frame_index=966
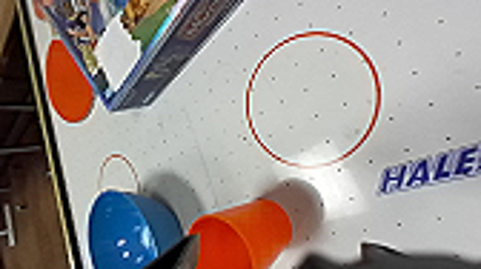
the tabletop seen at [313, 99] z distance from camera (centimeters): 23.3
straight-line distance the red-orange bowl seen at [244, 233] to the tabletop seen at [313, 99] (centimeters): 12.9
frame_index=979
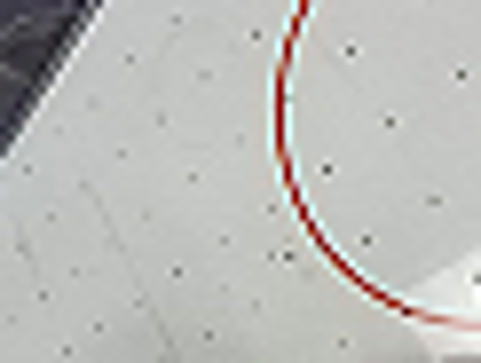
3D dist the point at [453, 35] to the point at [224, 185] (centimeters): 9.6
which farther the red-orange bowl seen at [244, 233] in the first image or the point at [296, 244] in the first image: point at [296, 244] in the first image
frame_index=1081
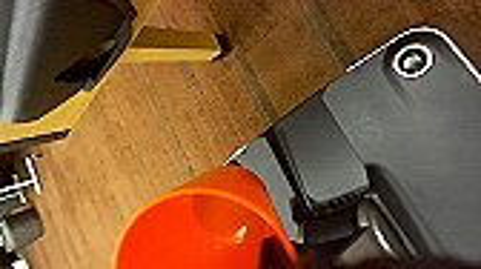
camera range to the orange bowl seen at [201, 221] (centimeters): 17.0
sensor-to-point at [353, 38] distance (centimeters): 76.1
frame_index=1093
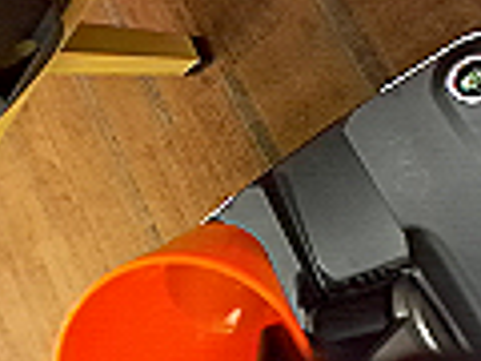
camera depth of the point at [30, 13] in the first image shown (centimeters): 61.4
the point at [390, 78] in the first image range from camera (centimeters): 19.5
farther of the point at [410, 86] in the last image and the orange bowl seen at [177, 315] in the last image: point at [410, 86] in the last image
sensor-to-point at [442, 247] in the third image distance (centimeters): 45.2
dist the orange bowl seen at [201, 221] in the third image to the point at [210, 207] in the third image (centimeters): 1.1
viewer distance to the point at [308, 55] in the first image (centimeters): 23.2
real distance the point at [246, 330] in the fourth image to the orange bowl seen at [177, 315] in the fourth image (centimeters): 3.3
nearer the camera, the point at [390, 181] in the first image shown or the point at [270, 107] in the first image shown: point at [390, 181] in the first image shown
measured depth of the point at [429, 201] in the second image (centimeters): 20.1
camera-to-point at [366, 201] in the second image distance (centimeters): 21.5
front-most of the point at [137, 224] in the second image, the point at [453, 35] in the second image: point at [453, 35] in the second image
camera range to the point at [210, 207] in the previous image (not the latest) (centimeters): 17.1
